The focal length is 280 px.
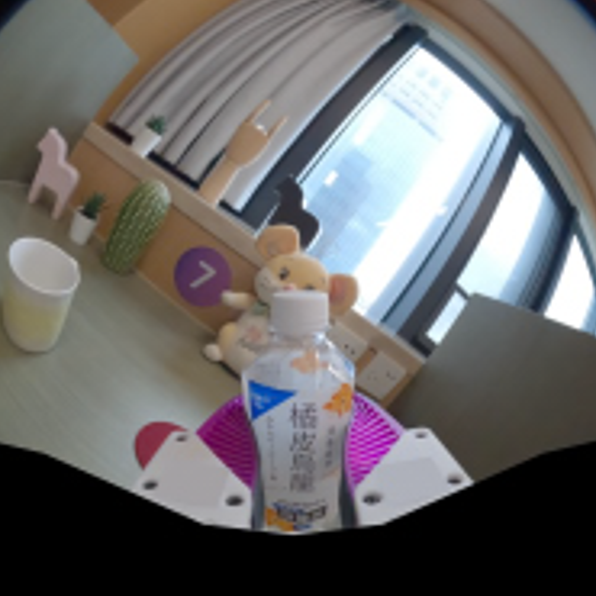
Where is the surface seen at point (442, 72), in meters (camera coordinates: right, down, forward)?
(0.797, -1.192, 0.973)

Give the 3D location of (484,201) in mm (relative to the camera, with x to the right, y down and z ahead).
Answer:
(873, -431, 1038)

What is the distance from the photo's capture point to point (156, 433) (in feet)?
0.778

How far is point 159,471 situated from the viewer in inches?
2.86

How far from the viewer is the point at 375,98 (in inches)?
39.60

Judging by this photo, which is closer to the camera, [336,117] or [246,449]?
[246,449]

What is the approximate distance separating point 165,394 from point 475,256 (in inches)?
54.50

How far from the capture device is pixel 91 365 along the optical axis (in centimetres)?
24.7

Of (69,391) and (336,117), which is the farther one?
(336,117)

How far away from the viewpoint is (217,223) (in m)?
0.506

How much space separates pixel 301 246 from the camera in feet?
1.899

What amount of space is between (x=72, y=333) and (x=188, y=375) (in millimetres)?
179

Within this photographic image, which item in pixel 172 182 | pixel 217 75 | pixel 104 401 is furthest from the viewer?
pixel 217 75

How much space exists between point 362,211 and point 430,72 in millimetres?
913

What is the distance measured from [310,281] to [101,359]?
1.074 feet

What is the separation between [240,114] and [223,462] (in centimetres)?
89.5

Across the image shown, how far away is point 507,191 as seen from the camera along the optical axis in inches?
43.75

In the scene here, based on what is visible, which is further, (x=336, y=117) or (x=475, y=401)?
(x=336, y=117)

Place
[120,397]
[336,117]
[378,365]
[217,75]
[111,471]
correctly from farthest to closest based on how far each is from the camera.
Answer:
[336,117] > [217,75] > [378,365] > [120,397] > [111,471]

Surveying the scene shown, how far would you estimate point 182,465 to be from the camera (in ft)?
0.258

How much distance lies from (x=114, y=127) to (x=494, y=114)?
6.261ft

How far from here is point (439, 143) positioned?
1.085 metres

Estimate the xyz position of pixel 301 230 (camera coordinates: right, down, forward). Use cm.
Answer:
(0.7, -14.0, 57.4)
